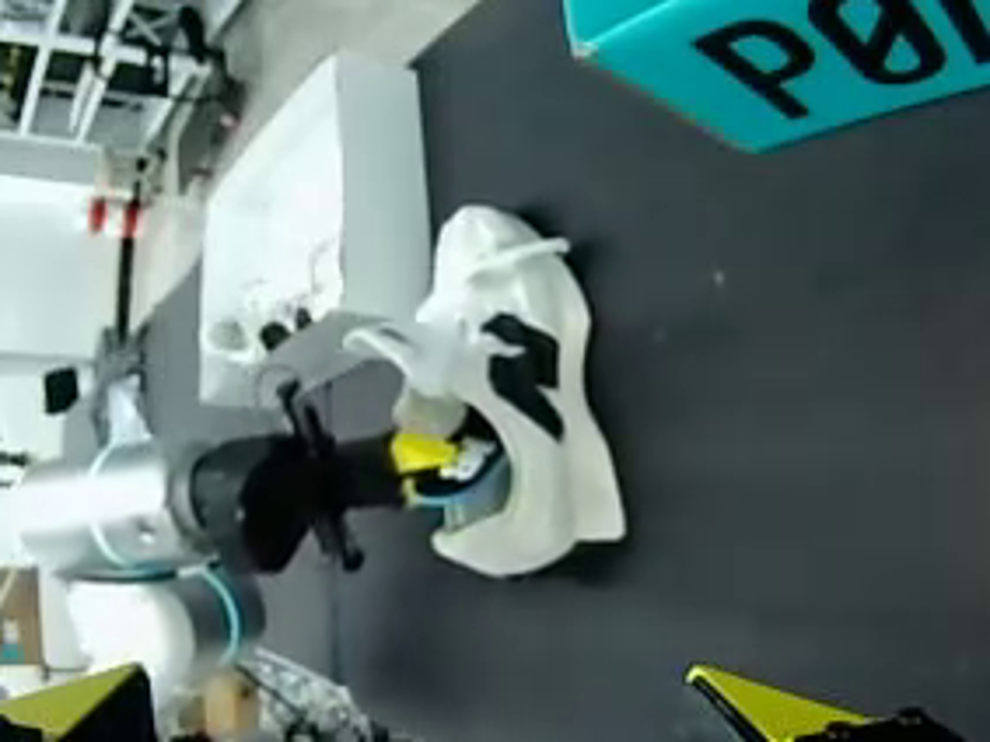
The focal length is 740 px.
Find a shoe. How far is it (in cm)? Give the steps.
Location: (498, 337)
Endpoints: (401, 426), (584, 358)
Apparent span = sqrt((584 - 401)^2 + (426 - 358)^2) = 195 px
True span: about 13.7 cm
Distance = focal length * true span / apparent span = 740 * 13.7 / 195 = 52.0 cm
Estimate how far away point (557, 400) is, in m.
0.50
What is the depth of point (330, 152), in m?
0.81
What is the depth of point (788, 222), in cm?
39.0
